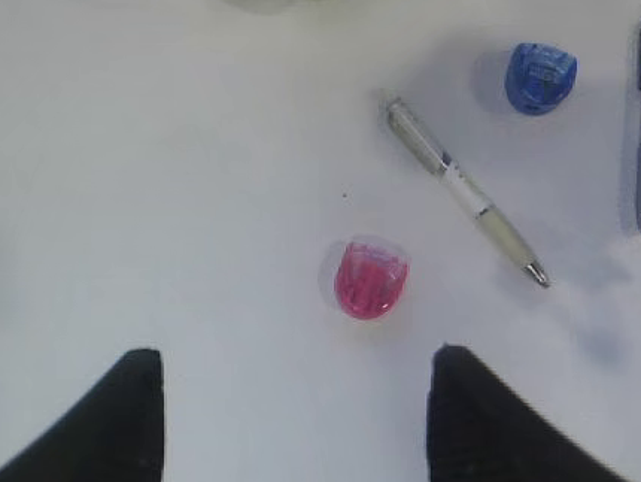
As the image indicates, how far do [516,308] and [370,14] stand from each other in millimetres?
199

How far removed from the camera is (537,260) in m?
0.431

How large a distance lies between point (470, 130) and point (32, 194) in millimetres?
265

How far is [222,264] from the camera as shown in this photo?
0.425 m

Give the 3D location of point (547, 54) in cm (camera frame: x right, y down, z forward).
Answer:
(13.3, -11.0, 43.6)

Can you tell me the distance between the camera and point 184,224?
0.428m

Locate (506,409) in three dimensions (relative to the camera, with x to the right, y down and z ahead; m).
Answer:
(0.024, 0.022, 0.099)

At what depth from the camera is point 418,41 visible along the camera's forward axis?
0.455 meters

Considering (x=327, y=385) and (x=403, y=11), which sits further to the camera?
(x=403, y=11)

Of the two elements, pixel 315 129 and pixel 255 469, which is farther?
pixel 315 129

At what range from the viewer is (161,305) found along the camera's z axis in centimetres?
42.0

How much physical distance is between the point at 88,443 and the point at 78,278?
352mm

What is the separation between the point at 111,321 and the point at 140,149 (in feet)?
0.338

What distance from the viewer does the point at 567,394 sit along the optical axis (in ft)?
1.378

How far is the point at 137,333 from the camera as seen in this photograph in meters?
0.416

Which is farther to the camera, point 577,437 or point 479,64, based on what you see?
point 479,64

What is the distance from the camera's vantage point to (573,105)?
45.1cm

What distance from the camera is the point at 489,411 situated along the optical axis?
98 mm

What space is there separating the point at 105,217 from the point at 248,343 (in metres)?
0.113

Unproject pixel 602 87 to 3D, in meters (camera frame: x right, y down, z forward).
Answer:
(0.171, -0.094, 0.454)

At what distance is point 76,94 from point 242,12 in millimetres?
115
